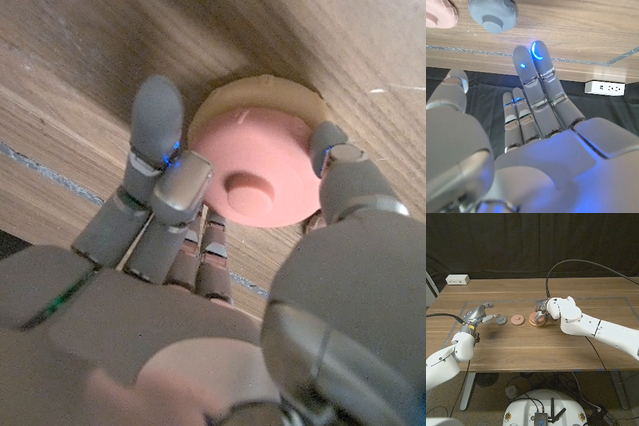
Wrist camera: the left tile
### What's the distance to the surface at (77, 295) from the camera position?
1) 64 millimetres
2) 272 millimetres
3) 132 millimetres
1

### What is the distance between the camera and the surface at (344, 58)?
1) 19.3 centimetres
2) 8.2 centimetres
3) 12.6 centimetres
3

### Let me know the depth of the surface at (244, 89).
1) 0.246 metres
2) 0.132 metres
2

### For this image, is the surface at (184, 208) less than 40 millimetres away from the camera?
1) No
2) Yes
1

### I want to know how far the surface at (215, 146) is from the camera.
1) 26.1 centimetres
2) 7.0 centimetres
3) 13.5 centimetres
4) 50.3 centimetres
3

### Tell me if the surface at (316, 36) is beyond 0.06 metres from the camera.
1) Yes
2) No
1

